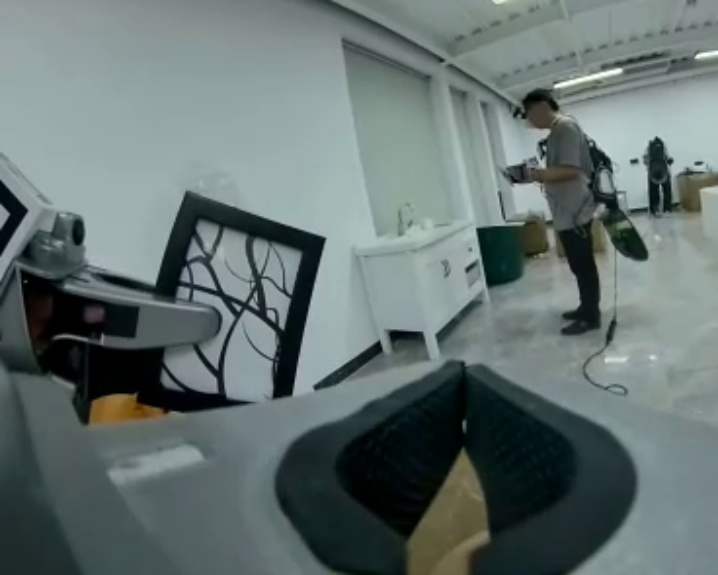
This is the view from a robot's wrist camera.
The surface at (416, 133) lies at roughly 9.1 ft from the camera.
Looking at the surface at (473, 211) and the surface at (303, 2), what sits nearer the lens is the surface at (303, 2).
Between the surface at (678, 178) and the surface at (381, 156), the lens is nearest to the surface at (381, 156).
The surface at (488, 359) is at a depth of 5.6 ft.
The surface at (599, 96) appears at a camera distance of 10.2 ft.
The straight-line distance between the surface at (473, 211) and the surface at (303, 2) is 9.2 ft.
